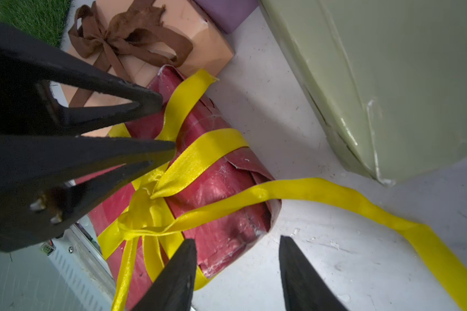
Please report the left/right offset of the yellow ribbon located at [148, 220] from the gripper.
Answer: 59 mm left
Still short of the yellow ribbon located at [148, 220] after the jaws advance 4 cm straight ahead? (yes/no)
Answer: No
